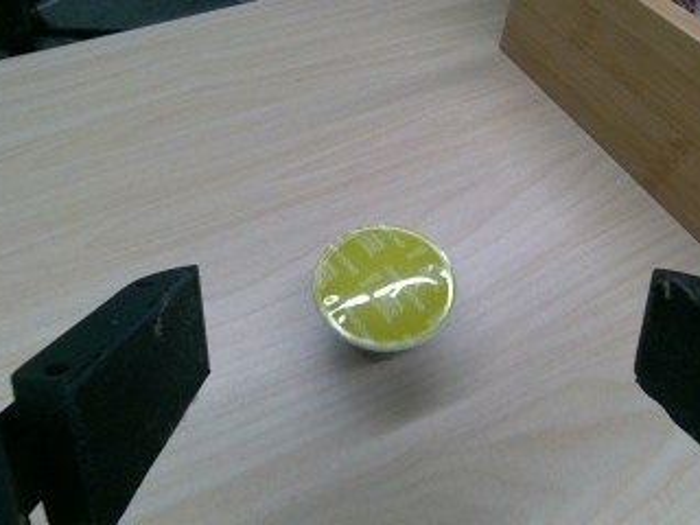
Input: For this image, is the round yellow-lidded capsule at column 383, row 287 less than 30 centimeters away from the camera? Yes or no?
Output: yes
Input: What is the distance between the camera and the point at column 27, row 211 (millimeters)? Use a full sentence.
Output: The point at column 27, row 211 has a depth from the camera of 248 millimeters.
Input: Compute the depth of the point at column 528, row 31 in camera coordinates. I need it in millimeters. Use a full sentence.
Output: From the viewpoint of this photo, the point at column 528, row 31 is 281 millimeters away.
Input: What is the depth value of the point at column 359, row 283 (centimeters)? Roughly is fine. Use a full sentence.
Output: Seen from the camera, the point at column 359, row 283 lies at a depth of 16 centimeters.
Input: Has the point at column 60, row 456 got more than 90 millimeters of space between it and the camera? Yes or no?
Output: no
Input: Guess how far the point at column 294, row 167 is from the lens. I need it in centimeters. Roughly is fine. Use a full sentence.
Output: The point at column 294, row 167 has a depth from the camera of 26 centimeters.
